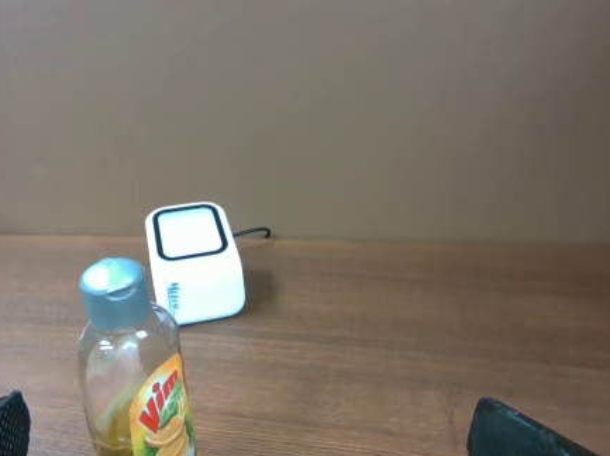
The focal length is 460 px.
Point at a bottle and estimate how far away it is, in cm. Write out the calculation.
Pixel: (130, 352)
Edge pixels: (83, 393), (184, 375)
Size in pixels = sqrt((184 - 83)**2 + (393 - 375)**2) = 103 px
Real size ~ 5.3 cm
Depth = focal length * real size / size in pixels = 460 * 5.3 / 103 = 23.7 cm
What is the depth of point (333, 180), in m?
0.594
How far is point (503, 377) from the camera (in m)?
0.364
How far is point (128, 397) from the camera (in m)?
0.232
